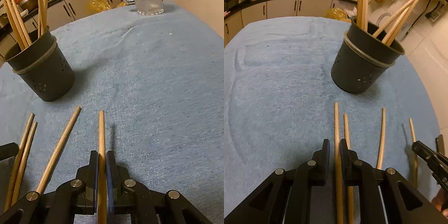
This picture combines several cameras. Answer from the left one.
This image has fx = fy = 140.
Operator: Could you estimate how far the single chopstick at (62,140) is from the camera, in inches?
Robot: 6.4in.
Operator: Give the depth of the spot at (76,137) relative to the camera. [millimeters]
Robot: 165mm.
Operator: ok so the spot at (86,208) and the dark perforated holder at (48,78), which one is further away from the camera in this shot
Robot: The dark perforated holder at (48,78).
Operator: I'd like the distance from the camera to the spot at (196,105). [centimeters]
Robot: 14.4cm.
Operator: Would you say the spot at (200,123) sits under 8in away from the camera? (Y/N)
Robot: Y.
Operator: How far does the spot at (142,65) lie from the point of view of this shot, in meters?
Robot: 0.200m.
